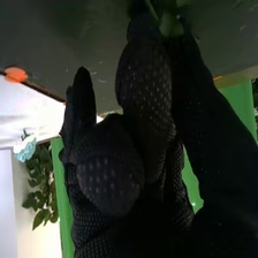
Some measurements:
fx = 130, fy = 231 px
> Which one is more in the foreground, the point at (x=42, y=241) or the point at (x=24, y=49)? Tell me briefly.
Closer: the point at (x=24, y=49)
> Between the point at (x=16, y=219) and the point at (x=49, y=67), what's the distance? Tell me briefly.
roughly 11.0 feet
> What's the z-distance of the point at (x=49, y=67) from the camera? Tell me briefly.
Roughly 0.4 feet from the viewpoint.
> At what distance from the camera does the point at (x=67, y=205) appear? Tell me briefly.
Maybe 4.5 feet.
